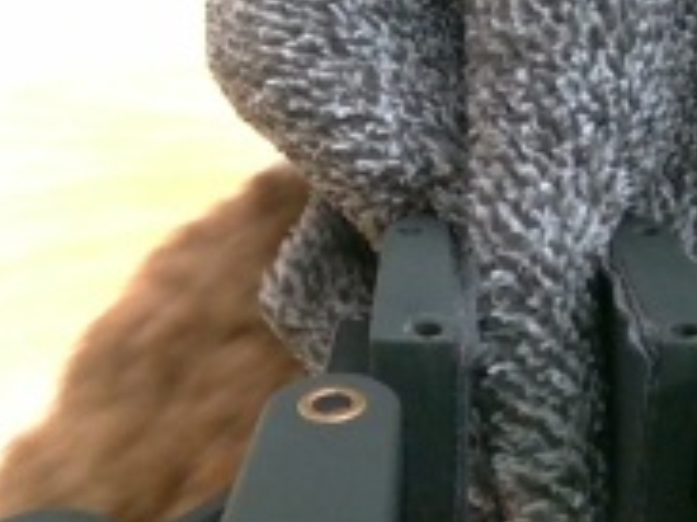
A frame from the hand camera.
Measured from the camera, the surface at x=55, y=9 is 0.298 meters away.
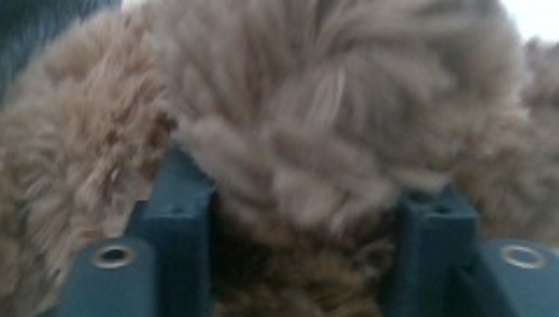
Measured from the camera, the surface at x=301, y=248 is 0.084 meters away.
